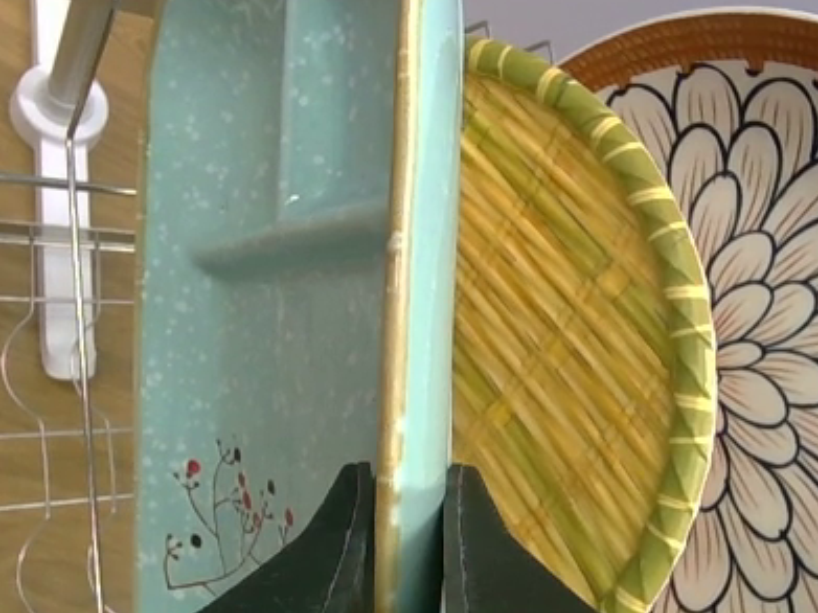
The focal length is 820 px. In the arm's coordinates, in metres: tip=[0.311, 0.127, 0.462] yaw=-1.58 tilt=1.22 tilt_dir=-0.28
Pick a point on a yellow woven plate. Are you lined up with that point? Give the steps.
Yellow woven plate: at (584, 327)
Spot straight below the gripper: (256, 513)
Offset right in the picture ≈ 0.047 m
Offset up in the picture ≈ 0.039 m
Picture right, in the arm's axes = (cos(yaw), sin(yaw)) = (cos(-1.58), sin(-1.58)) = (-0.009, -1.000)
Picture up, in the arm's axes = (-sin(yaw), cos(yaw)) = (1.000, -0.009)
Move = offset right × picture right + offset up × picture up = 0.047 × (-0.009, -1.000) + 0.039 × (1.000, -0.009) = (0.039, -0.047) m
New position = tip + move = (0.311, 0.127) + (0.039, -0.047) = (0.350, 0.080) m
Distance to move = √(0.039² + (-0.047)²) = 0.061 m
Lined up (within 0.02 m)? 0.061 ≥ 0.02, so no
